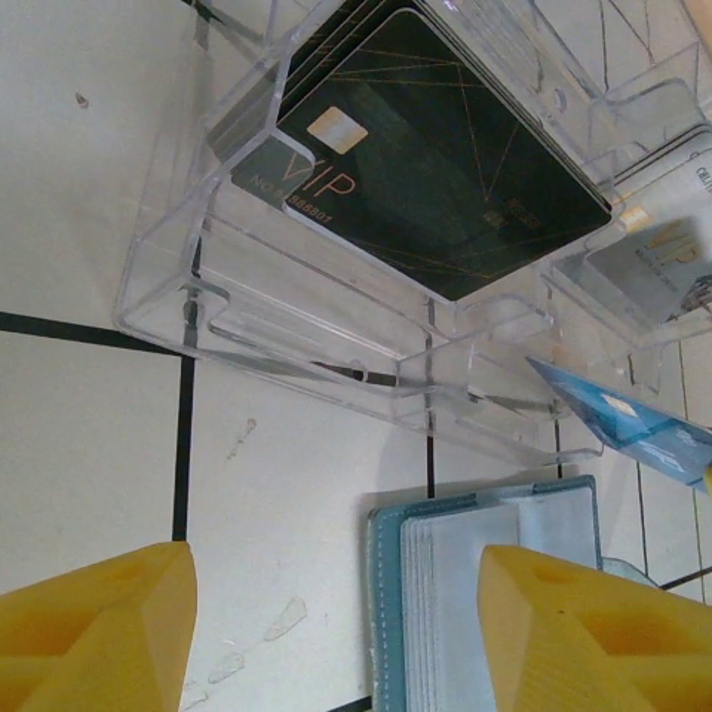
Operator: Picture this frame reflected across its vertical center line. On which side of the bright blue credit card at <626, 424>, right or left, does the black card at <441, 141> land?
Robot: right
Operator: Should someone behind the camera, looking the same way, grab the bright blue credit card at <626, 424> with their right or left hand if they want to reach across their body?
Robot: left
